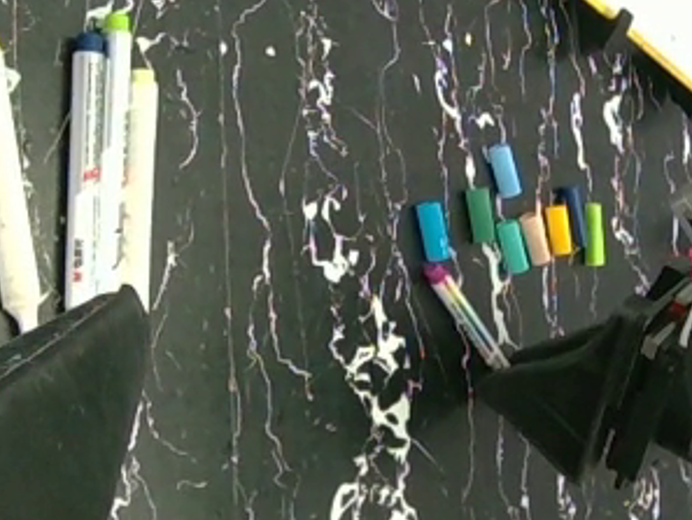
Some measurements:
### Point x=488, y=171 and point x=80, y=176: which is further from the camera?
Point x=488, y=171

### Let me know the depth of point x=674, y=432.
0.414 meters

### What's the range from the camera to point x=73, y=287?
0.327 meters

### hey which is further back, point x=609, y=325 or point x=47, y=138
Point x=609, y=325

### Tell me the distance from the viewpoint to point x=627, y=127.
0.654 meters

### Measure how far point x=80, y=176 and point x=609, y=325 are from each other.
0.238 meters

